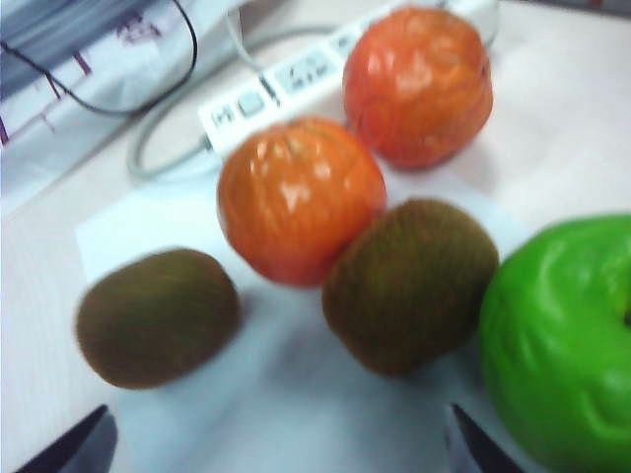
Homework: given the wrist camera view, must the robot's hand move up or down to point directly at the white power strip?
Up.
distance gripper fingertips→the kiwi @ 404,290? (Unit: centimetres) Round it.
7 centimeters.
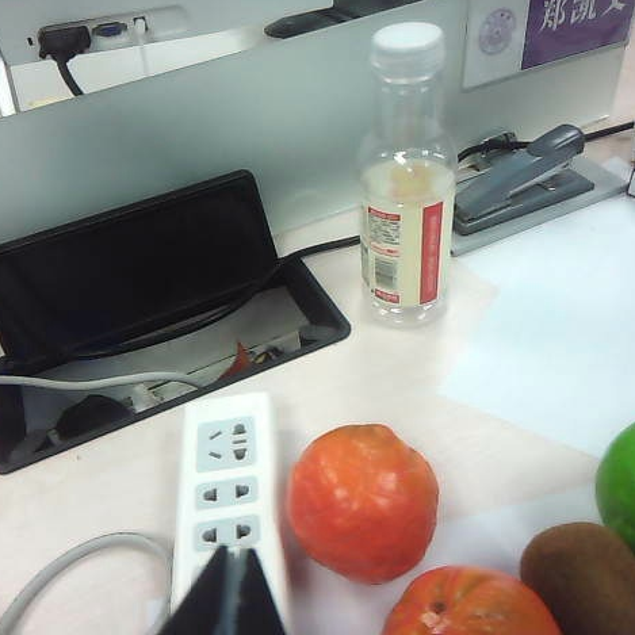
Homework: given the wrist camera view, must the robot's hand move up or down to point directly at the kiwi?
Down.
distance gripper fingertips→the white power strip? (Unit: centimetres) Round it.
24 centimeters.
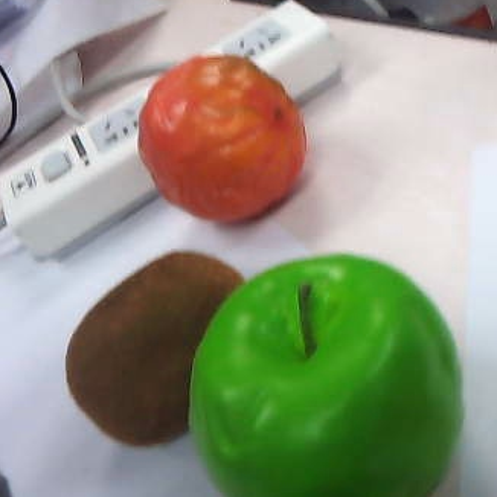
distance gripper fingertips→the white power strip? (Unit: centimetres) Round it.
29 centimeters.
